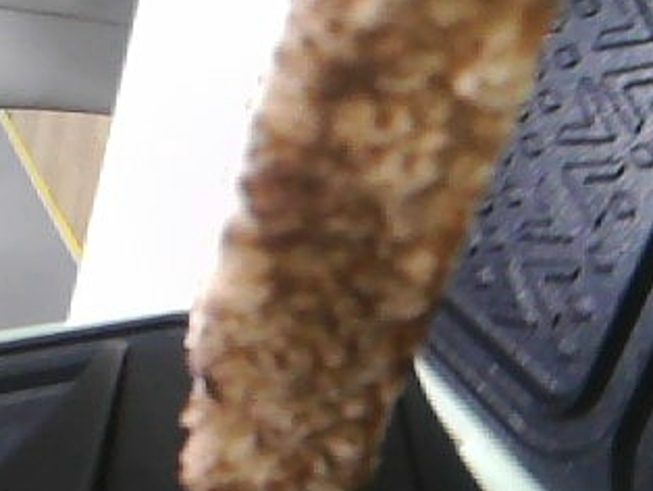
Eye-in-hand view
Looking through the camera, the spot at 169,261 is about 57.9 cm away.
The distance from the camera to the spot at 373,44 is 6.6 cm.
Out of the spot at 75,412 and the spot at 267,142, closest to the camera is the spot at 267,142.
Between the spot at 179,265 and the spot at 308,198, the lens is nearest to the spot at 308,198.
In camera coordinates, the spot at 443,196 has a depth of 7.2 cm.
